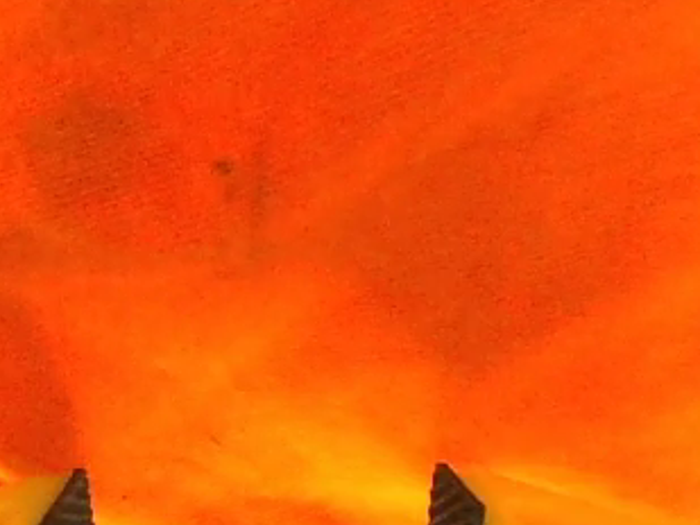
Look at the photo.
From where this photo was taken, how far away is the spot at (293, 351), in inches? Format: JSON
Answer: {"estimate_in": 4.1}
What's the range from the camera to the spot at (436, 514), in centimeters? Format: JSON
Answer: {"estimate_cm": 10.5}
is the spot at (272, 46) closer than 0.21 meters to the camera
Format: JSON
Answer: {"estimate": true}
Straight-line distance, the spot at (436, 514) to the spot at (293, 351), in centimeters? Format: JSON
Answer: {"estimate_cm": 2.4}
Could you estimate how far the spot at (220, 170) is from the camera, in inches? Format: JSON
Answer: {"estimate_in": 3.6}
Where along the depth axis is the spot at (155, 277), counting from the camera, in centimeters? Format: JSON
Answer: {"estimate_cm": 9.9}
